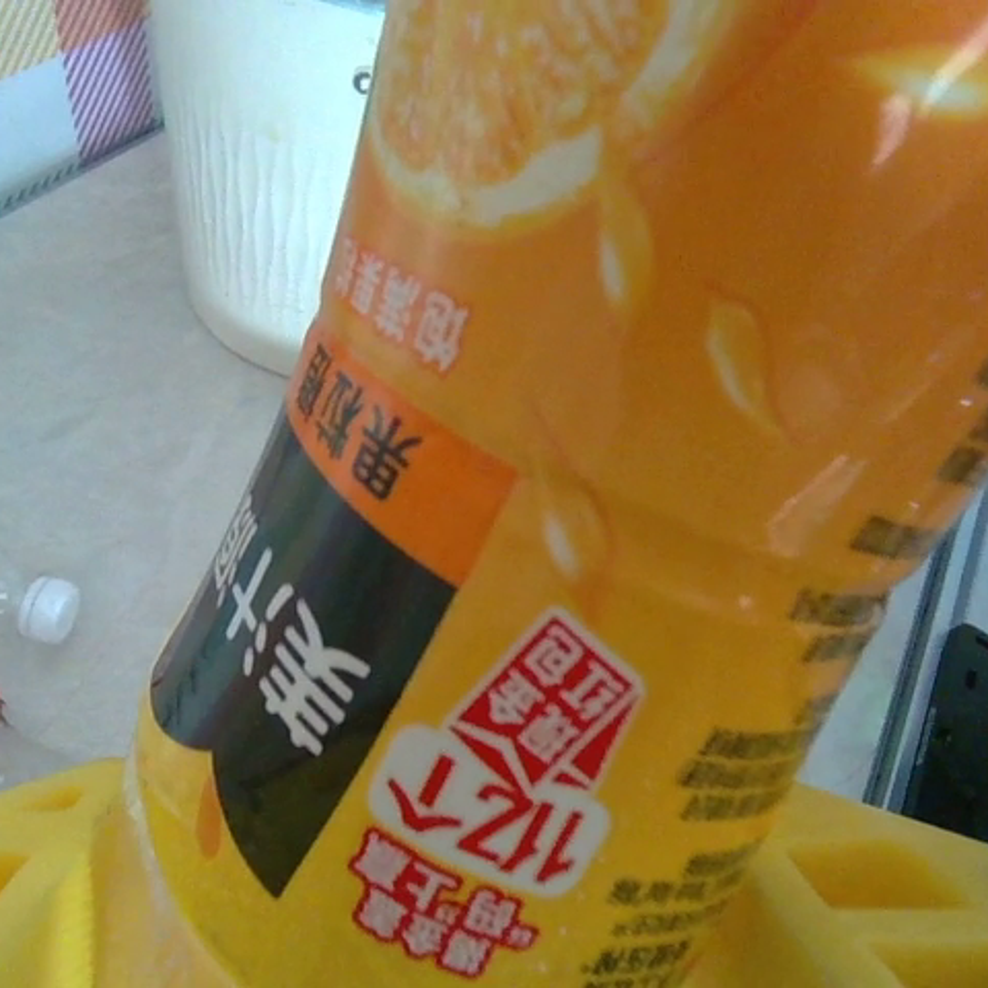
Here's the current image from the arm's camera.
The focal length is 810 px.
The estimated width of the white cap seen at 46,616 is 1.0 inches.
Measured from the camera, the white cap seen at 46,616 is 15.5 inches away.
